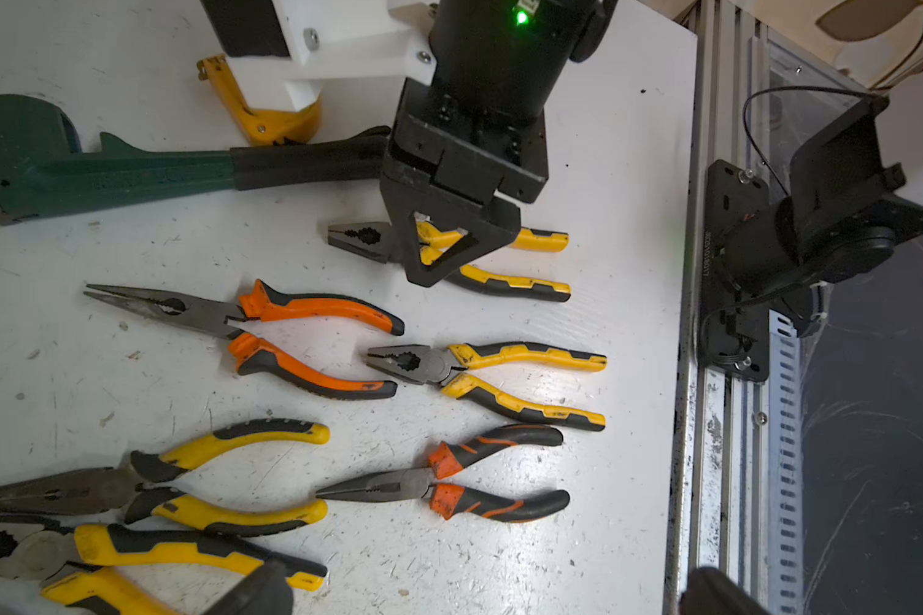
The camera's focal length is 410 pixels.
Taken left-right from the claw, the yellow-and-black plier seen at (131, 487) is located 7 inches left.
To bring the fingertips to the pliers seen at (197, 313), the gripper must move 6 inches left, 0 inches up and 6 inches forward.
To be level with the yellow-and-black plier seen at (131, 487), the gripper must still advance 4 inches.
